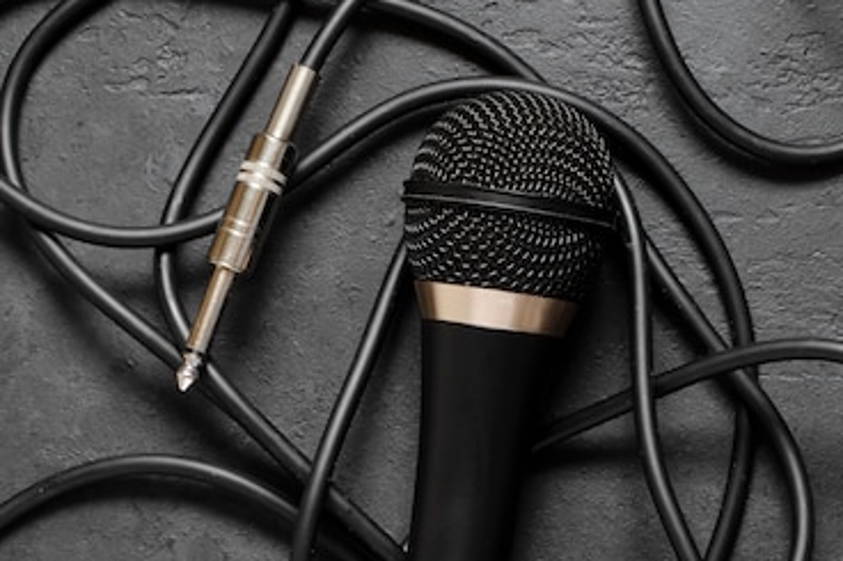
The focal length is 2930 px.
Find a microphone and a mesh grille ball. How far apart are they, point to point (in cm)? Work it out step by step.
Microphone: pixel (463, 514), depth ≈ 70.8 cm
Mesh grille ball: pixel (514, 168), depth ≈ 68.6 cm
Offset in the image plane ≈ 8.2 cm
Depth offset = 70.8 − 68.6 = 2.2 cm
Total distance = √(offset in the image plane² + depth offset²) = √(8.2² + 2.2²) = 8.5 cm
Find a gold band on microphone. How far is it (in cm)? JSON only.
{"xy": [493, 307], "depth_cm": 69.5}
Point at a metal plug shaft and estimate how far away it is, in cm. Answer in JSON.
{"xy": [248, 214], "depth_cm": 71.3}
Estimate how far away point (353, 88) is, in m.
0.754
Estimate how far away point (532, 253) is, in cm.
68.9
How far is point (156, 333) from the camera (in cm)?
73.7
